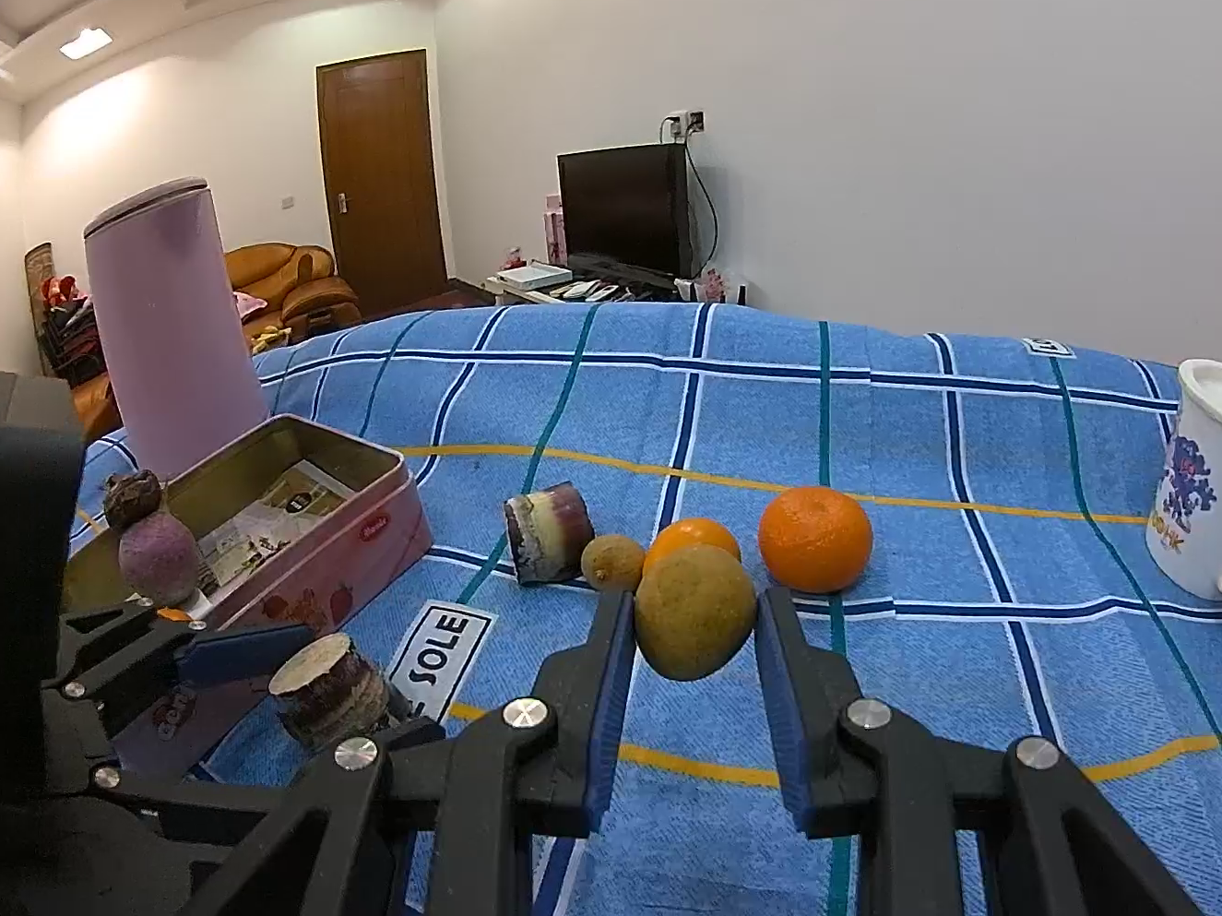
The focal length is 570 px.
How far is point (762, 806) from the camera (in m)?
0.14
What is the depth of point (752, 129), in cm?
144.8
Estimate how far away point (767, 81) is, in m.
1.33
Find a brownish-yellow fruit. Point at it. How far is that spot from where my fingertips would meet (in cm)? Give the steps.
Where the fingertips would meet: pixel (693, 615), depth ~ 12.9 cm
Brownish-yellow fruit: pixel (695, 596), depth ~ 11.0 cm
Forward = object depth - fingertip depth = 11.0 - 12.9 = -1.9 cm
Right of the fingertips ~ 0.0 cm
Down from the fingertips ~ -0.9 cm
Total distance = sqrt(forward**2 + right**2 + down**2) = sqrt((-1.9)**2 + 0.0**2 + (-0.9)**2) = 2.1 cm
